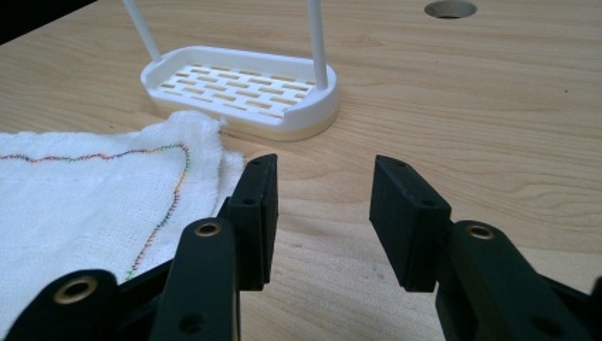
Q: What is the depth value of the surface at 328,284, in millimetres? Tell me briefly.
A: Seen from the camera, the surface at 328,284 lies at a depth of 138 mm.
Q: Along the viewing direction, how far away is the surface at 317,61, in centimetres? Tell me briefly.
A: The depth of the surface at 317,61 is 18.6 cm.
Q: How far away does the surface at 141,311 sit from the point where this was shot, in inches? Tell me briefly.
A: The distance from the camera to the surface at 141,311 is 2.4 in.
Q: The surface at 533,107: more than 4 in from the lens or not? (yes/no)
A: Yes.
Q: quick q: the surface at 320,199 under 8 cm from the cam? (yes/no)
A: No.
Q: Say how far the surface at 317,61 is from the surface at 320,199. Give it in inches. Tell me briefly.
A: The surface at 317,61 and the surface at 320,199 sit about 3.3 in from each other.
